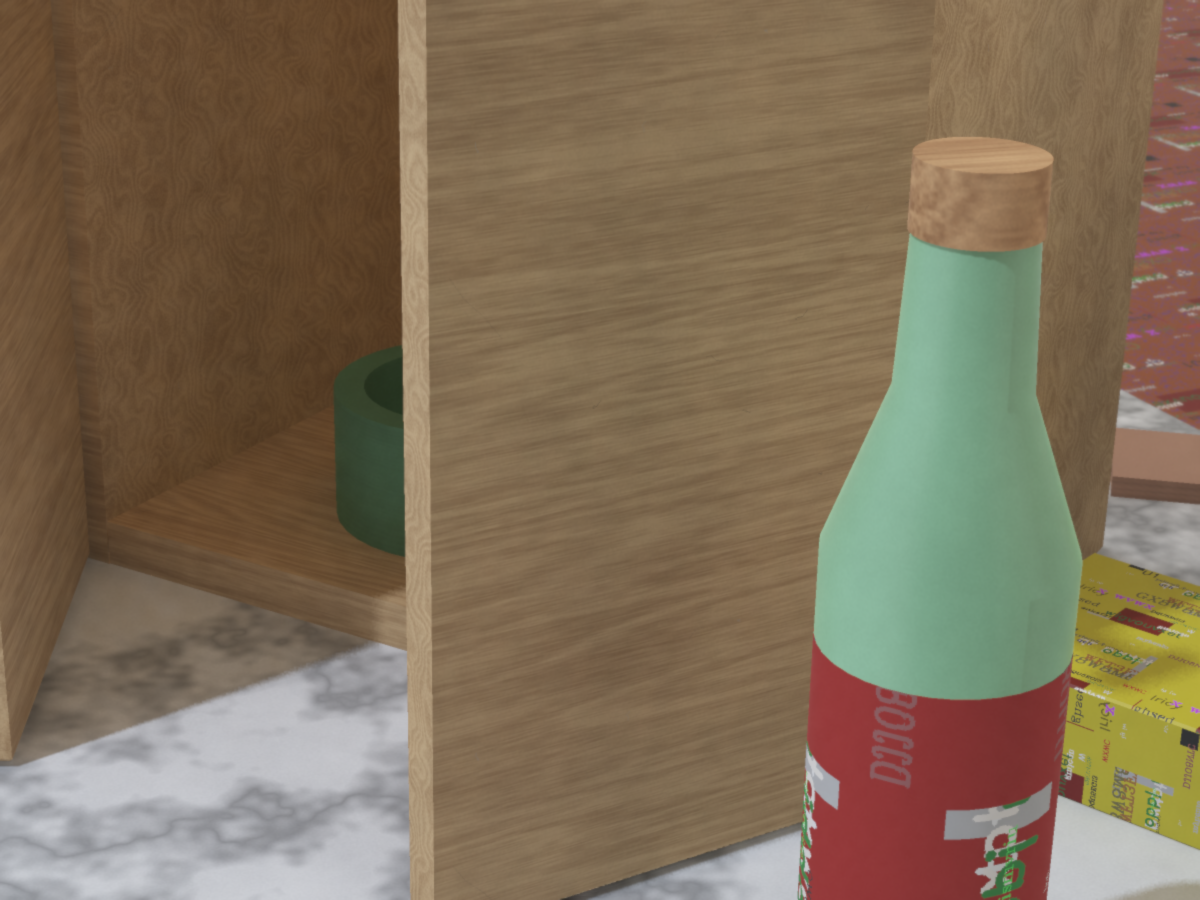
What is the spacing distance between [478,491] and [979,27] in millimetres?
197

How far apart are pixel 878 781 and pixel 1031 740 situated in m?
0.036

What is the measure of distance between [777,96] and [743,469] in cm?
10.1

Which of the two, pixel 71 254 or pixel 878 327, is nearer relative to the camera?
pixel 878 327

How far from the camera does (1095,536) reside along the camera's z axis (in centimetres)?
86.2

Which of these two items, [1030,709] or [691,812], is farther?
[691,812]

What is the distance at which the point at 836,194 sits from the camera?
2.004 ft

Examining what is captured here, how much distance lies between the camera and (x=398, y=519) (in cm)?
81.0

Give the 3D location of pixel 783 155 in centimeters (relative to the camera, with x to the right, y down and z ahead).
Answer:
(4.7, -7.5, 59.7)

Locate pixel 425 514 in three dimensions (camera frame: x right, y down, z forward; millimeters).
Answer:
(-43, 16, 580)

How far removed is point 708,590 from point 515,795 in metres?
0.076

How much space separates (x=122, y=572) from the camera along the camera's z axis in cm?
83.7

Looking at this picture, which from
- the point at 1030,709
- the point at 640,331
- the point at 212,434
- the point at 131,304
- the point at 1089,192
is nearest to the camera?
the point at 1030,709

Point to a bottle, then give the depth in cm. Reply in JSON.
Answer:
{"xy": [948, 571], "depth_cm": 51.0}

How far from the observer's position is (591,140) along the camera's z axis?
1.854ft

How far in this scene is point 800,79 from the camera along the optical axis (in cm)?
59.2

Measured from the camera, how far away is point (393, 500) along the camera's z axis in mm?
808

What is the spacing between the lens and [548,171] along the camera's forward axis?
0.562m
